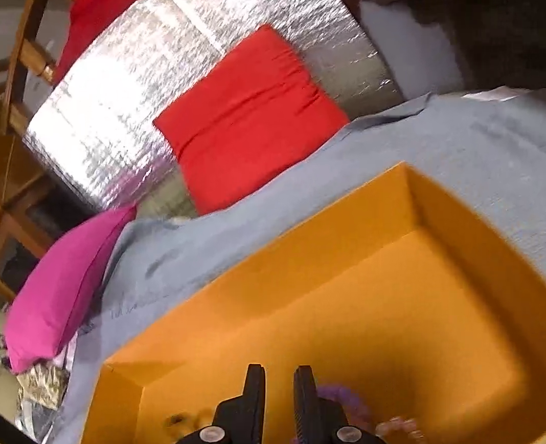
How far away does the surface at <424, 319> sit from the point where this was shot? Seen from the camera, the surface at <424, 319> lies at a depth of 0.178 m.
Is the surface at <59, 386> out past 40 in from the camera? No.
